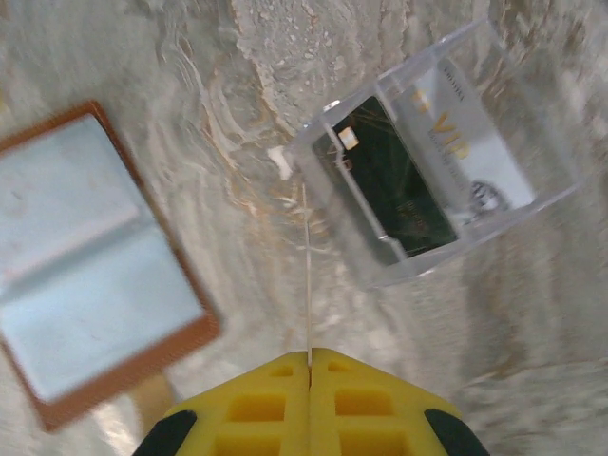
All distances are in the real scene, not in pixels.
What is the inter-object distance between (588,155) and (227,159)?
256 mm

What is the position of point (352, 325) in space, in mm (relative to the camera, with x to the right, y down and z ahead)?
(30, 61, 233)

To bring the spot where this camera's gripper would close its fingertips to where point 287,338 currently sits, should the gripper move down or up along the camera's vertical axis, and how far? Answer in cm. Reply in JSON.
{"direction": "down", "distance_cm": 3.2}

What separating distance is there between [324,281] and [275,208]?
5.5cm

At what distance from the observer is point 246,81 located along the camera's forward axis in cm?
23.6

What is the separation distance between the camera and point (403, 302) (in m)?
0.239

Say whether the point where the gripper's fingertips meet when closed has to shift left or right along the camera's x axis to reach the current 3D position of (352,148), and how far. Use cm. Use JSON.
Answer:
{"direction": "right", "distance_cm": 2.5}

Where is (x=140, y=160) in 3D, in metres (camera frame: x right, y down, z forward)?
(-0.100, -0.041, 0.223)

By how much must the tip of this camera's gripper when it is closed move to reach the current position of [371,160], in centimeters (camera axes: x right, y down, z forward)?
(3.5, -7.3, 10.8)

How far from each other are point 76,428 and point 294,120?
0.728 feet

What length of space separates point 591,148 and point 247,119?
247 millimetres

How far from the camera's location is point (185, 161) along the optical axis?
0.745ft

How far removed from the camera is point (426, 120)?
0.651 ft

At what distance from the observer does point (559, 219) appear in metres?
0.259

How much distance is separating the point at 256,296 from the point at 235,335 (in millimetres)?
26

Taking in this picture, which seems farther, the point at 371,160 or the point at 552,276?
the point at 552,276

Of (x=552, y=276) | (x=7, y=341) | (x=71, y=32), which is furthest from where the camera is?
(x=552, y=276)

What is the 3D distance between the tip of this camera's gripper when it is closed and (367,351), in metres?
0.150

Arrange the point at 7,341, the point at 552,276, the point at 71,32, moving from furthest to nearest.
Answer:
the point at 552,276
the point at 71,32
the point at 7,341

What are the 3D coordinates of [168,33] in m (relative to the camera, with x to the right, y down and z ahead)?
(-0.086, -0.123, 0.232)

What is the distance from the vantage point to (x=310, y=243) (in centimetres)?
23.3

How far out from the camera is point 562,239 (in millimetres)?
258

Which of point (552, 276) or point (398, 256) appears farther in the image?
point (552, 276)

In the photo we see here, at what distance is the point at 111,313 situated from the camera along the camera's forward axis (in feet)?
0.690

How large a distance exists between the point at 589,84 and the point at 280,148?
0.235 m

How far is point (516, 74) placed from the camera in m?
0.263
